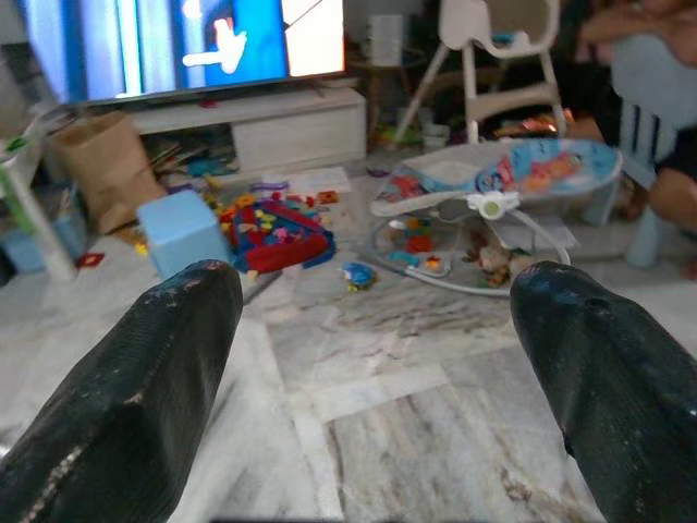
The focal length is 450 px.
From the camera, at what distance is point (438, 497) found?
84.2 cm

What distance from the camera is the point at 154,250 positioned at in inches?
50.03

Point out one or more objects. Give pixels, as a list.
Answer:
- TV (175, 43)
- white high chair (491, 43)

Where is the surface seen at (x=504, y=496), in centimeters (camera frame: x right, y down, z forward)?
(29.1, 44.9, 84.0)

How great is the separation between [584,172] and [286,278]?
87.8 cm

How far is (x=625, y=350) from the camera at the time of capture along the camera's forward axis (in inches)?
2.54

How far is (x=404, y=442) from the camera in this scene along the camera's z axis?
92.6cm

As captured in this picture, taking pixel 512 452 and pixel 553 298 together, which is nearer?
pixel 553 298

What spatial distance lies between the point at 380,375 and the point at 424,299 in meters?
0.303

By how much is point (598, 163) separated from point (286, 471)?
1066 millimetres

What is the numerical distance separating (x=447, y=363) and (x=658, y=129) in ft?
2.782

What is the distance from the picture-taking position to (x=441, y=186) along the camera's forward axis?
1.466 m

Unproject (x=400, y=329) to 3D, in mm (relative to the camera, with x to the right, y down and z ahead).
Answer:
(129, 185, 1183)

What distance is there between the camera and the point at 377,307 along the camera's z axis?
1250 millimetres

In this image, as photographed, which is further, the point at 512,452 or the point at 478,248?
the point at 478,248

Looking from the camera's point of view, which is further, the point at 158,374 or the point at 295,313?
the point at 295,313

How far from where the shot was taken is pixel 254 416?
98.3cm

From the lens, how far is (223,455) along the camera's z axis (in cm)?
91.4
